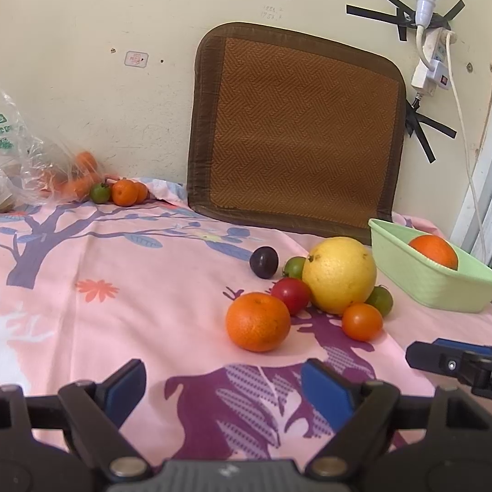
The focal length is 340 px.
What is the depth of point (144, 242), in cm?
32.7
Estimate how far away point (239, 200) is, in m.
0.536
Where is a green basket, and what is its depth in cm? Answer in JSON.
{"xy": [431, 284], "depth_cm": 32.1}
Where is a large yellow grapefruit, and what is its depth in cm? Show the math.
Location: (340, 271)
Endpoints: (322, 241), (355, 301)
Size in pixels = √((355 - 322)² + (301 - 241)²) = 68 px
Actual size ≈ 5.4 cm
Depth = focal length × actual size / size in pixels = 340 × 5.4 / 68 = 27.0 cm
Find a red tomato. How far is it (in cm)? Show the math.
Location: (290, 290)
Endpoints: (279, 280), (305, 306)
Size in pixels = √((305 - 279)² + (306 - 280)²) = 37 px
Actual size ≈ 2.9 cm
Depth = focal length × actual size / size in pixels = 340 × 2.9 / 37 = 26.6 cm
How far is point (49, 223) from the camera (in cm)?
32.4
